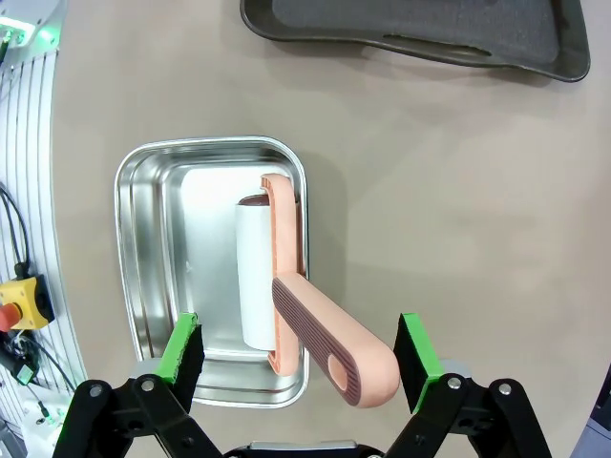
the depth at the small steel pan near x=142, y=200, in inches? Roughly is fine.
~9 inches
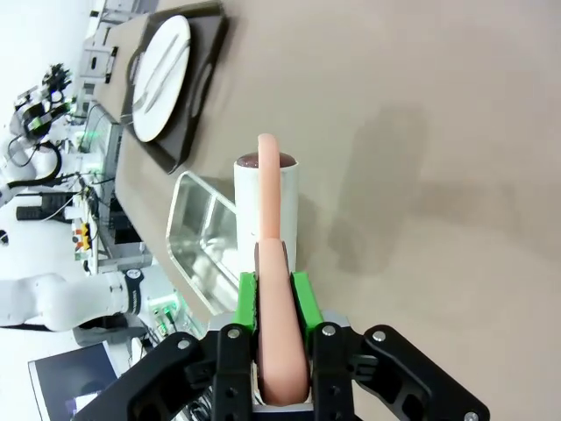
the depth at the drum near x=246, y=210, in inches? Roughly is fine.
~8 inches
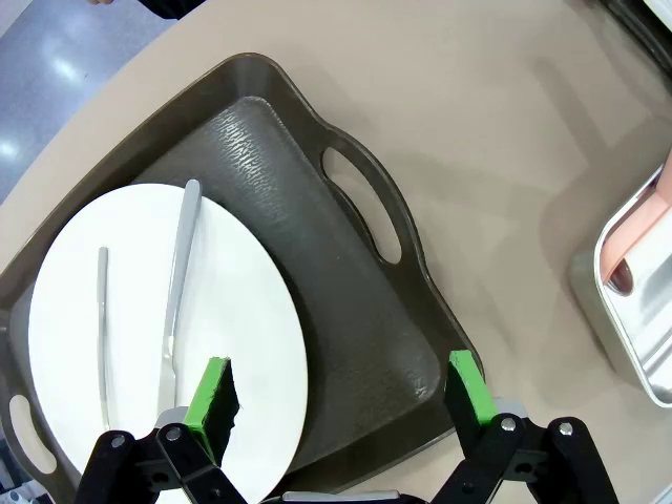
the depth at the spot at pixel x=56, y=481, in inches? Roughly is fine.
~10 inches
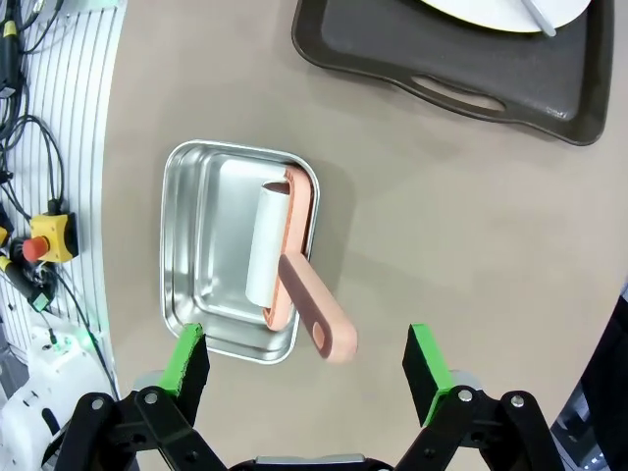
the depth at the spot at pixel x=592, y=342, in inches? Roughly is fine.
~12 inches
